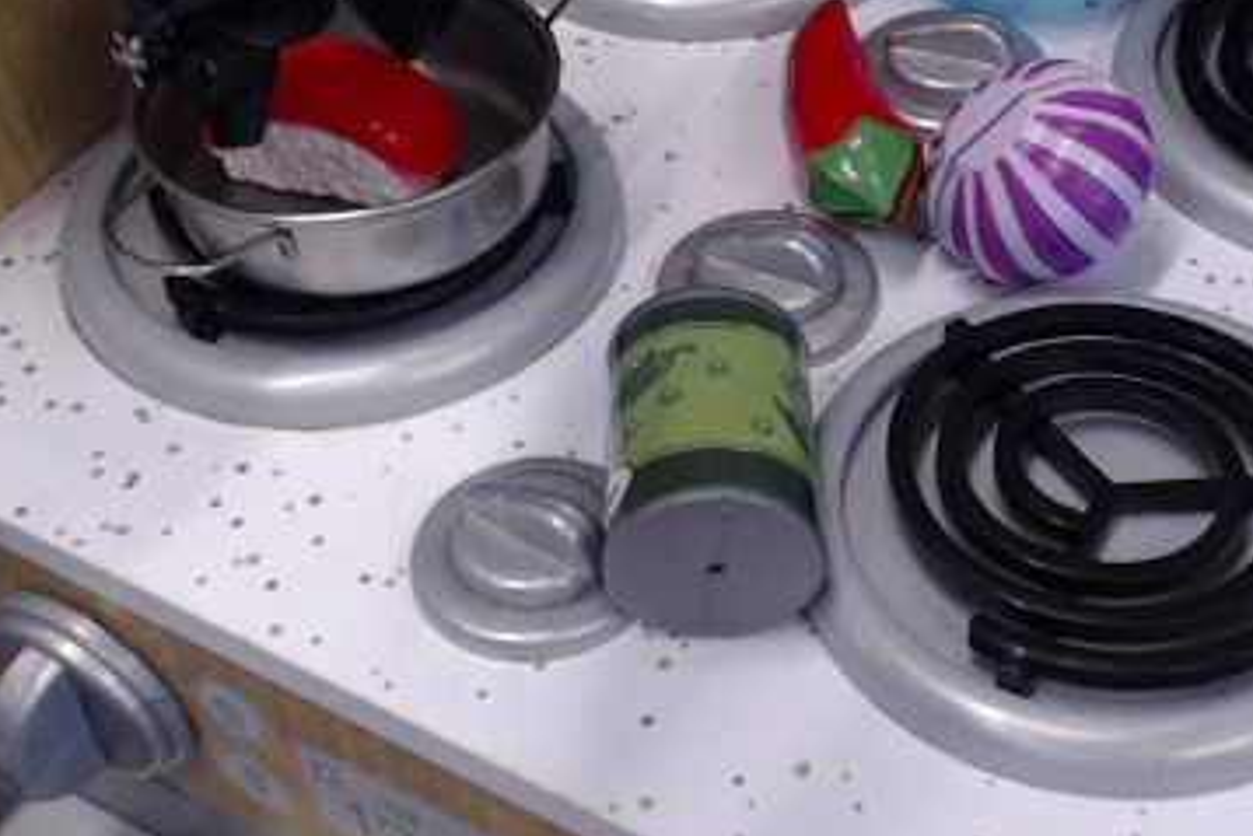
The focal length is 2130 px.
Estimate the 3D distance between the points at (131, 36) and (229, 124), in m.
0.033
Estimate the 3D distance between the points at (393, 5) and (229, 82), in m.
0.067
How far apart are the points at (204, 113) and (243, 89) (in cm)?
3.6
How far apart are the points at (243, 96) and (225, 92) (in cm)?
0.6
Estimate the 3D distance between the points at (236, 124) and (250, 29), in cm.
3.0
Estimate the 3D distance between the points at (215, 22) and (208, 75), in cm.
1.4
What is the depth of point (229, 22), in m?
0.439
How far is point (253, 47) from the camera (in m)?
0.440
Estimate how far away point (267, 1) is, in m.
0.449
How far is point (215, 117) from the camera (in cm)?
45.8
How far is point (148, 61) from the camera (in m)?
0.433
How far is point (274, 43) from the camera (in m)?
0.445
